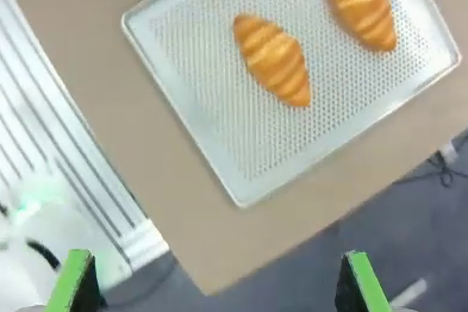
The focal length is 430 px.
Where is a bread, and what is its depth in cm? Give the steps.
Location: (274, 58)
Opposite edges: (256, 16), (294, 105)
Size in pixels = √((294 − 256)² + (105 − 16)²) = 97 px
Physical size ≈ 12.4 cm
Depth = focal length × physical size ÷ size in pixels = 430 × 12.4 ÷ 97 = 55.0 cm
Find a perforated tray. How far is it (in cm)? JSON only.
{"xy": [259, 142], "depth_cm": 57.8}
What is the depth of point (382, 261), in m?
1.569
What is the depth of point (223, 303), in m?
1.562
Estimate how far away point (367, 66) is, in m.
0.579
